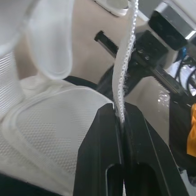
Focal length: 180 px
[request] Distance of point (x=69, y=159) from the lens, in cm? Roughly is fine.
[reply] 8
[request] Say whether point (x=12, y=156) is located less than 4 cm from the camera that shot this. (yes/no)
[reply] no
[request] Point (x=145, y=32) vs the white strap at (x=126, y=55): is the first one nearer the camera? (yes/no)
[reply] no
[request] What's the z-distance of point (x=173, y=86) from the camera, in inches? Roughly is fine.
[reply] 7
